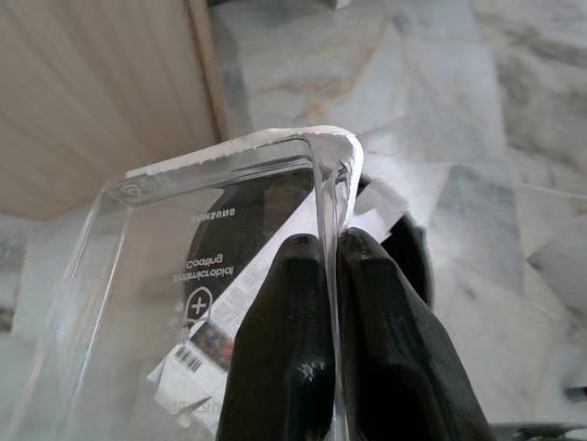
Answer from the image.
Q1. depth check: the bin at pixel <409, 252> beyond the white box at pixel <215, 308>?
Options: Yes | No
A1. Yes

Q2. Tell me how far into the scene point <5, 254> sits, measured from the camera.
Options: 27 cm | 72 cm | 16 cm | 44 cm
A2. 72 cm

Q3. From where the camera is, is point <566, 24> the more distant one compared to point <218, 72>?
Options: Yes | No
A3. Yes

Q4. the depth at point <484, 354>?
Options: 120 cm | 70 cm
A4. 70 cm

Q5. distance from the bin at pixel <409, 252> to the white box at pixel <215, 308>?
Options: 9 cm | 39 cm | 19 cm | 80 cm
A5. 39 cm

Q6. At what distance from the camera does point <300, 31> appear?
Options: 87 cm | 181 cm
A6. 87 cm

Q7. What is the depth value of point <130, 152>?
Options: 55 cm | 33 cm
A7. 55 cm

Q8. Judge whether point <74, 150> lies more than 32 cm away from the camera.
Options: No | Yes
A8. Yes

